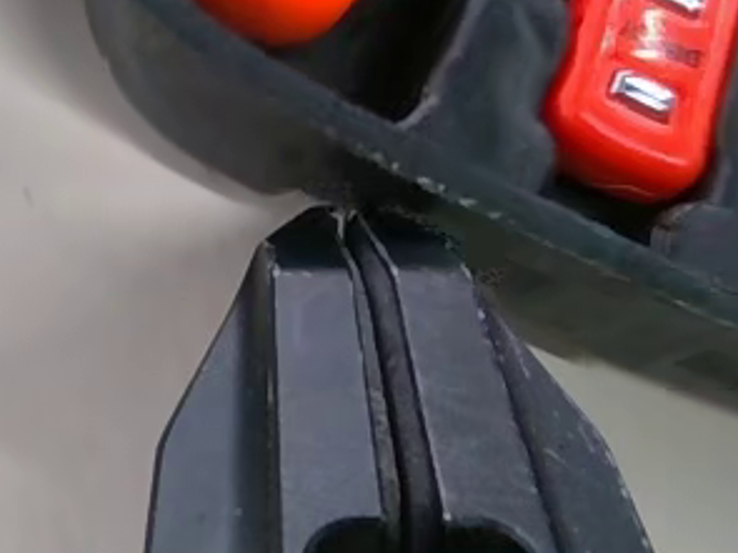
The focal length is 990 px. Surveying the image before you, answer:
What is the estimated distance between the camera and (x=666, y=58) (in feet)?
0.339

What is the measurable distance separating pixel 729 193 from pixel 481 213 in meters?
0.030

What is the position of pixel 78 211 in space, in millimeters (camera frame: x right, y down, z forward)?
(-31, -7, 103)

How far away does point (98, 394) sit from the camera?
0.098 meters

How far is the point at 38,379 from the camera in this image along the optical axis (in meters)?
0.097

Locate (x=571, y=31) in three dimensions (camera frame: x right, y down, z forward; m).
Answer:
(0.021, -0.025, 0.103)

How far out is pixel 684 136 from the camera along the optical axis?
0.102 m

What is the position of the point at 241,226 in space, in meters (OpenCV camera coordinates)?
(-0.014, -0.005, 0.108)

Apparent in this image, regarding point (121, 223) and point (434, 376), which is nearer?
point (434, 376)

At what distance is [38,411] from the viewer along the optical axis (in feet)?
0.316

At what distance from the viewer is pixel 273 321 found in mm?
74

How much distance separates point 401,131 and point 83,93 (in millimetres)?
41

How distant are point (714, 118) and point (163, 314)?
0.198 feet

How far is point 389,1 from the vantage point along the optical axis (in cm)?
10.7

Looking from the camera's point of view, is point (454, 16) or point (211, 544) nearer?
point (211, 544)

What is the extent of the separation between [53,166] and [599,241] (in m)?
0.057

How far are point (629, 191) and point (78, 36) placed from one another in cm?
6.2

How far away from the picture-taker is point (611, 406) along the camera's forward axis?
4.56 inches

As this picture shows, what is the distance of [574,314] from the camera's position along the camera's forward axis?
10.5 centimetres

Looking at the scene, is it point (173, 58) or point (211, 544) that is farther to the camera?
point (173, 58)
